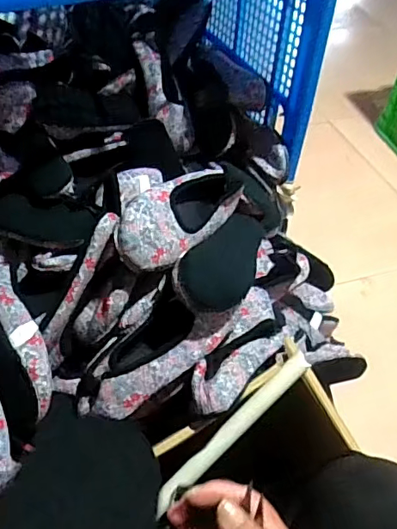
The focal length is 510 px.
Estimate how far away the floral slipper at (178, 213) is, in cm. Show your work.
Edge pixels: (120, 257), (225, 173)
Actual size across the view ~ 18.7 cm
Size in the image = sqrt((225 - 120)**2 + (257 - 173)**2) = 134 px
Distance = focal length * actual size / size in the image = 510 * 18.7 / 134 = 71.2 cm
